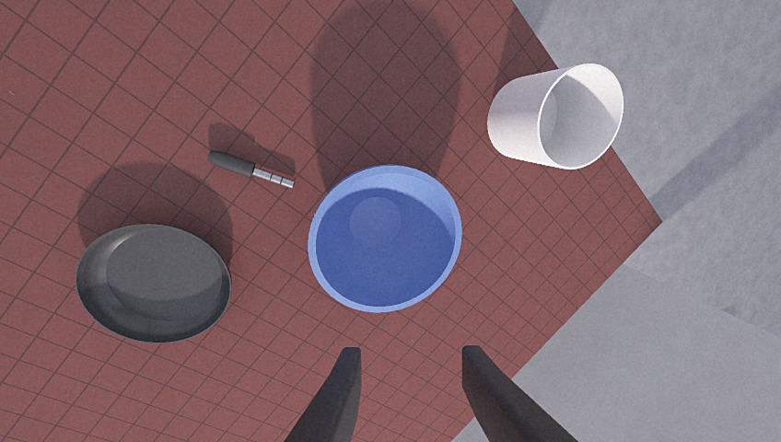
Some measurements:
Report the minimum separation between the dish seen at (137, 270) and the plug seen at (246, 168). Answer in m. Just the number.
0.049
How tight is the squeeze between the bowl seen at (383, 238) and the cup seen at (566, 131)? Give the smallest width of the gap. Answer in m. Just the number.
0.066
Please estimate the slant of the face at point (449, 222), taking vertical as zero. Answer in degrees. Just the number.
8
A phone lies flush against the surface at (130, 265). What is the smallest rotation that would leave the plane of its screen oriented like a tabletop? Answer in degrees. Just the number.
0
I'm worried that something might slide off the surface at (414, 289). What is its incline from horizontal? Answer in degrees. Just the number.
82
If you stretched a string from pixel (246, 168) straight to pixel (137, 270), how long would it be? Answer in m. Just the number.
0.112
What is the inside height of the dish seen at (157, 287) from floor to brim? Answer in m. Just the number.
0.014
